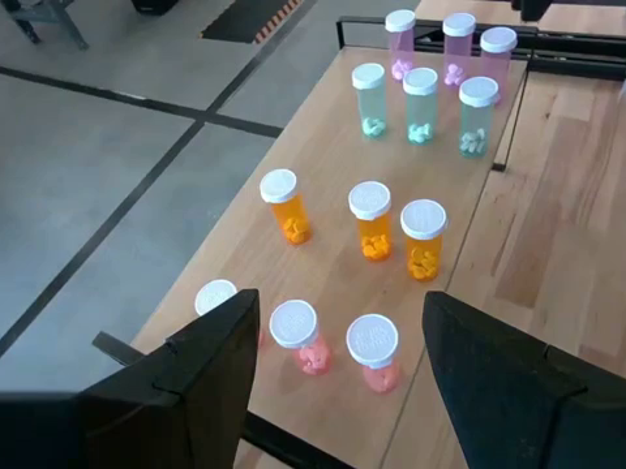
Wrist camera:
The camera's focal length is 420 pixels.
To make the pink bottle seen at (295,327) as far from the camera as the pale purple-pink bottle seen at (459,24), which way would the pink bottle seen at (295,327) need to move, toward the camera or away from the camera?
Away from the camera
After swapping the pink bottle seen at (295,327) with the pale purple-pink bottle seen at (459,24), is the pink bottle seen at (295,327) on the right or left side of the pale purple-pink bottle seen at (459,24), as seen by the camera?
Right
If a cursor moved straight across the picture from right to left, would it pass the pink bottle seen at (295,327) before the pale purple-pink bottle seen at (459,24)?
No
